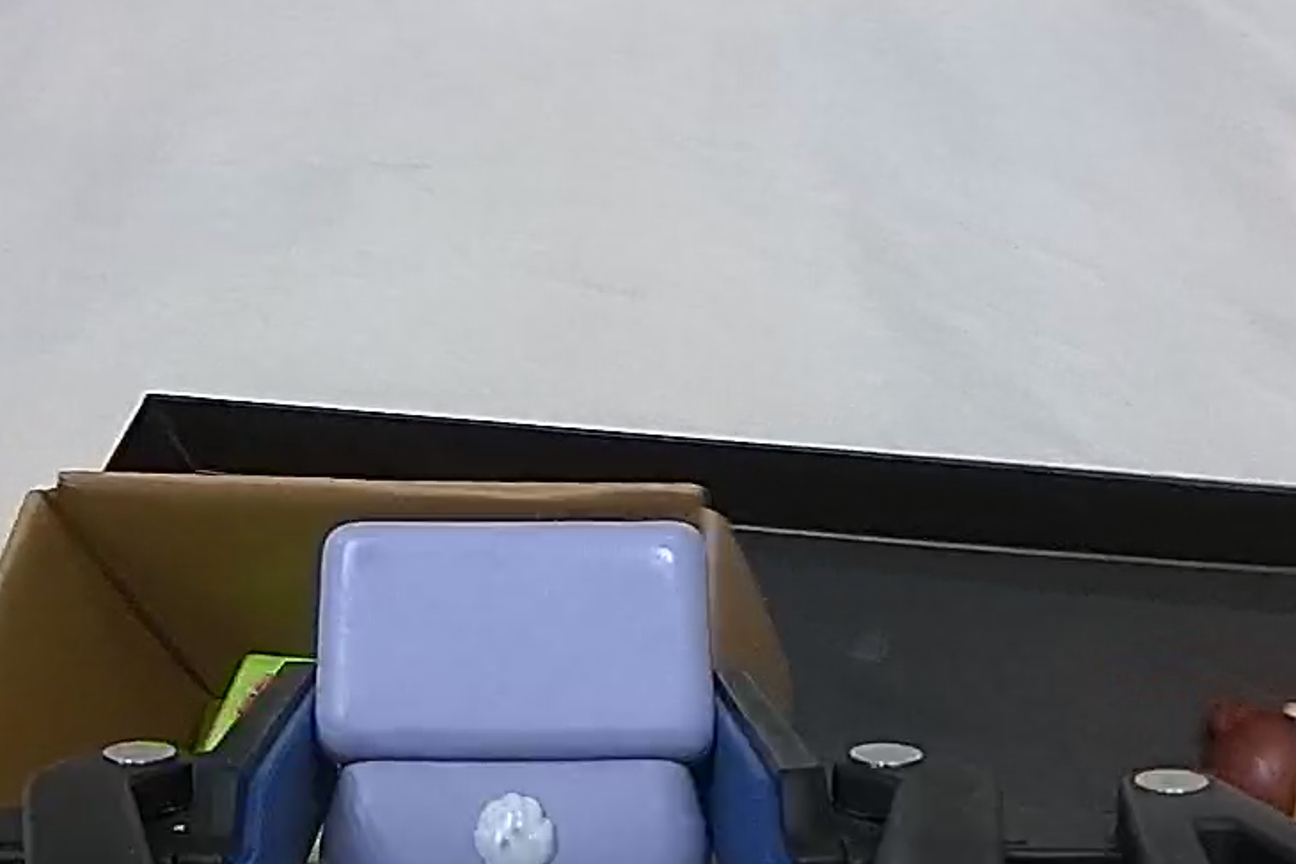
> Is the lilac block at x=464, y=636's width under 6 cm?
yes
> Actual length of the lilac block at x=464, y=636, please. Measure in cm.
~3.7 cm
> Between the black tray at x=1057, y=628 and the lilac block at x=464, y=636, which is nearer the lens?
the lilac block
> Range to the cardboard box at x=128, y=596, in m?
~0.299 m
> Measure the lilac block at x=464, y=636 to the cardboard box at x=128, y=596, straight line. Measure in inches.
~7.8 in
